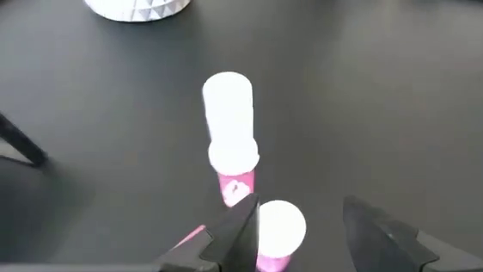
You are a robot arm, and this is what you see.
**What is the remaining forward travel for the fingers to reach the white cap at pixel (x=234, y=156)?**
Around 1.8in

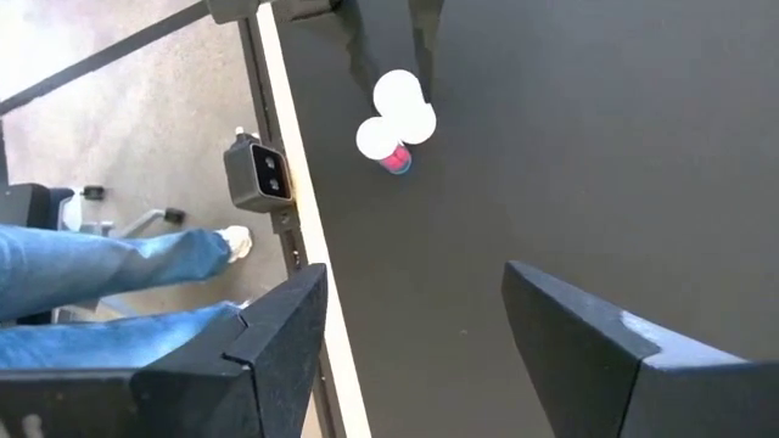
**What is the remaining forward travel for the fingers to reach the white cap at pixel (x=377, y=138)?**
Around 6.3in

